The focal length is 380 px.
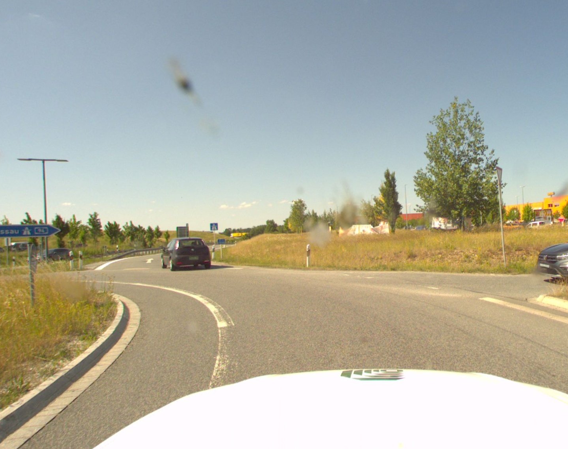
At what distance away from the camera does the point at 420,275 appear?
11026 mm

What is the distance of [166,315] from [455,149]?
87.8 feet

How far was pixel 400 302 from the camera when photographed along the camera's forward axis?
7.17m

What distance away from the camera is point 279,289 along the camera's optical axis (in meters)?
10.1

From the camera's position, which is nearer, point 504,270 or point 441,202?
point 504,270

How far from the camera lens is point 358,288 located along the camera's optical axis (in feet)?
30.4

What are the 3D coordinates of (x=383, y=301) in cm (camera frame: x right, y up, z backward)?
(201, -152, -736)

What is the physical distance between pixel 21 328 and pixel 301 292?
5147 mm

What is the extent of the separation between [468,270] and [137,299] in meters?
9.91

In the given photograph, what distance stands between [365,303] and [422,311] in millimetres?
1349

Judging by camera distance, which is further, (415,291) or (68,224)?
(68,224)

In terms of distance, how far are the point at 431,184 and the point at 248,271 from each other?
17468 millimetres

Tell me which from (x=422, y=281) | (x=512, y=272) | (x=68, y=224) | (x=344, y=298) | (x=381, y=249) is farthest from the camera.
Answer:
(x=68, y=224)

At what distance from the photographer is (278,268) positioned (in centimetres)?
1656

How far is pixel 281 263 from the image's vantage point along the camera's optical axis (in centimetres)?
1781

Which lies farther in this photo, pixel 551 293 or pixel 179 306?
pixel 179 306

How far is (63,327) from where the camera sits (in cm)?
629

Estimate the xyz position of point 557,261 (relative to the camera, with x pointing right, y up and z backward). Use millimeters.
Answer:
(6994, -933, -8541)

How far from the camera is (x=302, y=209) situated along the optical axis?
5413 centimetres

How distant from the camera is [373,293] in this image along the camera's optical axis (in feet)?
27.7

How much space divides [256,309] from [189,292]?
3.36 m

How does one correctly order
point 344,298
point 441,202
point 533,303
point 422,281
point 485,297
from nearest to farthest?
point 533,303 → point 485,297 → point 344,298 → point 422,281 → point 441,202

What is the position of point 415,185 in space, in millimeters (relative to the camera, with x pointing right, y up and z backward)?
(10856, 3199, -29835)
